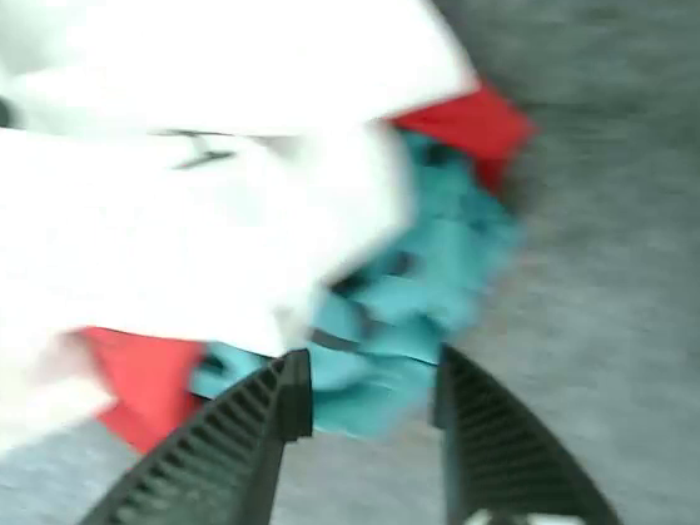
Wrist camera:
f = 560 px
Of the teal shirt @ (x=428, y=292) and the point at (x=634, y=435), the one farther from the camera is the point at (x=634, y=435).
Seen from the camera, of the white shirt @ (x=198, y=206) and the point at (x=115, y=476) the further one is the point at (x=115, y=476).
Measured from the camera, the point at (x=514, y=320) is 22.6 cm away.
For the point at (x=134, y=187) versus the point at (x=659, y=53), the deeper object is the point at (x=659, y=53).
Given the point at (x=227, y=485) and the point at (x=277, y=211), the farther one from the lens is the point at (x=277, y=211).
